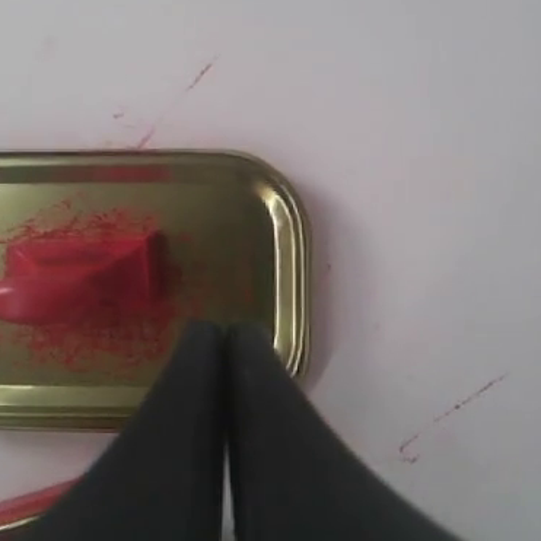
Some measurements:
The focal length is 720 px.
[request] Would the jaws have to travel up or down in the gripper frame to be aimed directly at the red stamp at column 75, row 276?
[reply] down
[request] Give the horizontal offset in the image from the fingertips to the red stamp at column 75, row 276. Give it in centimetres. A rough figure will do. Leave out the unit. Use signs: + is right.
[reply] -4
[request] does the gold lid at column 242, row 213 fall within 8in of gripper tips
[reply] yep
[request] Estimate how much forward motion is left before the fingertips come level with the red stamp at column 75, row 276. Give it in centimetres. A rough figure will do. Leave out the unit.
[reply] 10
